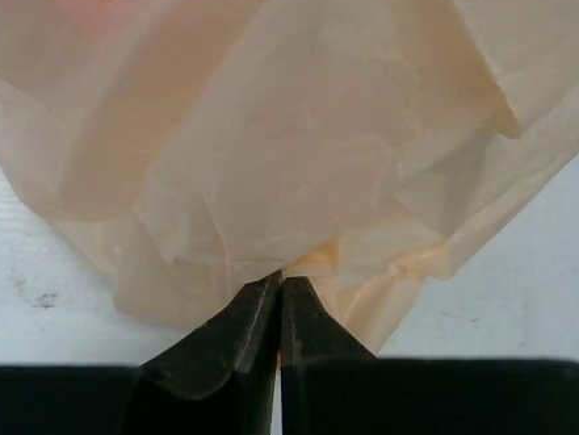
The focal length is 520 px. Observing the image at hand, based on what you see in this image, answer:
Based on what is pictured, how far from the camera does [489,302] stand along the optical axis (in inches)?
11.03

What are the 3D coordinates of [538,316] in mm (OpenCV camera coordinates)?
(144, 57, 290)

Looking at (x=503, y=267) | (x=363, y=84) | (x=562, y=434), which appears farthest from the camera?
(x=503, y=267)

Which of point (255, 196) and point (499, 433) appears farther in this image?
point (255, 196)

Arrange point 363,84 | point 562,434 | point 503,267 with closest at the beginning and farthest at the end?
point 562,434, point 363,84, point 503,267

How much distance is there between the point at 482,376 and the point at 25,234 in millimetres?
218

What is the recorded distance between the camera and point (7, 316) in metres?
0.21

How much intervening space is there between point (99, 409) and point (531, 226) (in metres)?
0.30

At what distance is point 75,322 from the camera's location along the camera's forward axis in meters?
0.21

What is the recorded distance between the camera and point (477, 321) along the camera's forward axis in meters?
0.28

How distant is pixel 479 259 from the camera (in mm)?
282

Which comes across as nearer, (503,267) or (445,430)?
(445,430)

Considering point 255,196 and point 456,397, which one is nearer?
point 456,397

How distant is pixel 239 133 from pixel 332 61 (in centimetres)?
3.2

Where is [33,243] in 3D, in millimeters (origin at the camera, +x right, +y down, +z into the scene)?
(-106, 11, 214)

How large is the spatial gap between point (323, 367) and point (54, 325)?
0.21 meters

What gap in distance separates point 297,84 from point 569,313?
0.799ft

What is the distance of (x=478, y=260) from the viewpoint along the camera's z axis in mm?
282

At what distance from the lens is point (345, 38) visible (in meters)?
0.14

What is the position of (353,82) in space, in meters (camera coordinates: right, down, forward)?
(0.018, -0.037, 0.140)

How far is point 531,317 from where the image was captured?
288 mm

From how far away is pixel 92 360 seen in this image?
0.21 m

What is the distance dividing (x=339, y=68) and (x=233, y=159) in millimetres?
38
